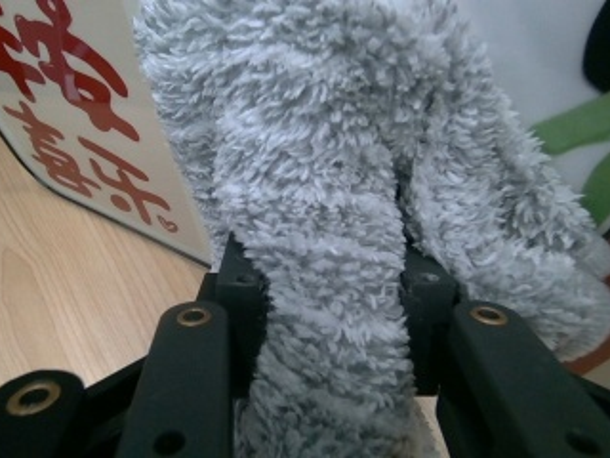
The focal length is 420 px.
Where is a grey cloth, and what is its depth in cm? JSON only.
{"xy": [328, 191], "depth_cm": 7.6}
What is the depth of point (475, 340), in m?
0.065
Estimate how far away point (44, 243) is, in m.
0.245
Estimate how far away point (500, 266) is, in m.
0.081
